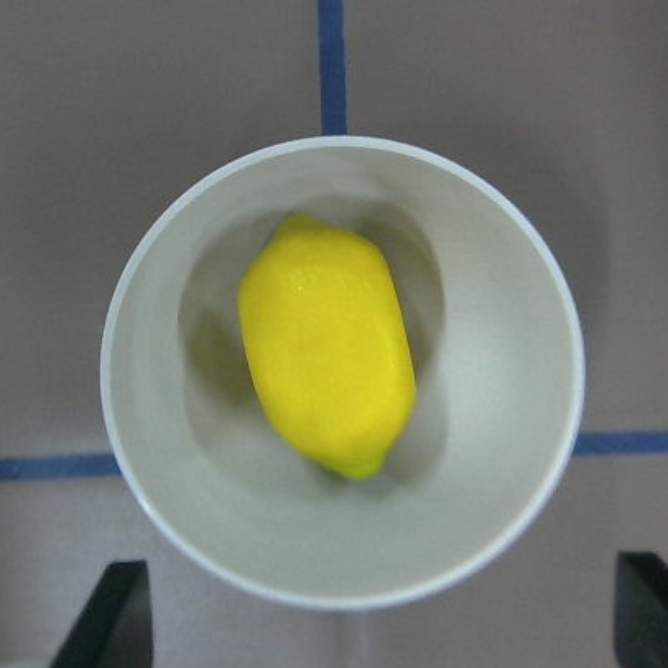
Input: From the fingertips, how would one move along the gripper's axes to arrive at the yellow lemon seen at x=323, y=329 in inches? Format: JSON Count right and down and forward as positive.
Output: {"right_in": -0.4, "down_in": -1.3, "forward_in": 4.6}
